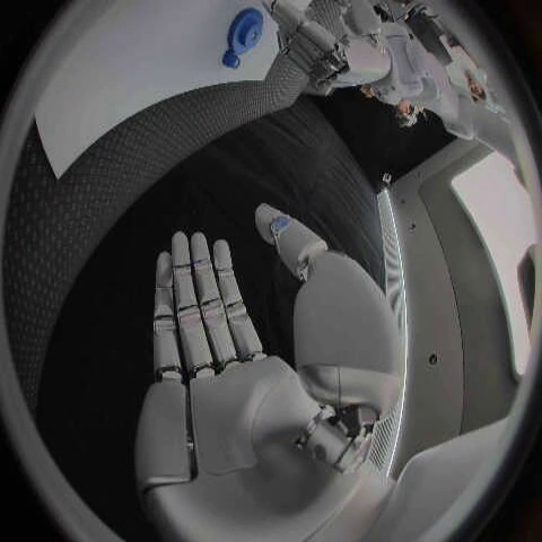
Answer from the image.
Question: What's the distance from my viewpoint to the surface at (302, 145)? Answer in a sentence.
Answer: By my estimate, the surface at (302, 145) is 1322 millimeters from the camera.

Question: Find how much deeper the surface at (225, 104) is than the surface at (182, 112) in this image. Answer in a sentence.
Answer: The surface at (225, 104) is more remote from the camera than the surface at (182, 112) by 66 millimeters.

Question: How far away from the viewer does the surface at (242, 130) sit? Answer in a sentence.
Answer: In camera coordinates, the surface at (242, 130) has a depth of 909 millimeters.

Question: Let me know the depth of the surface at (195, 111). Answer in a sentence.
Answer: Relative to the camera, the surface at (195, 111) sits at a depth of 173 millimeters.

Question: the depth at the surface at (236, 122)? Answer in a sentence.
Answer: The surface at (236, 122) sits 304 millimeters from the camera.

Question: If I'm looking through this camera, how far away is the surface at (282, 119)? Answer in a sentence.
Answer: The distance between the lens and the surface at (282, 119) is 1254 millimeters.

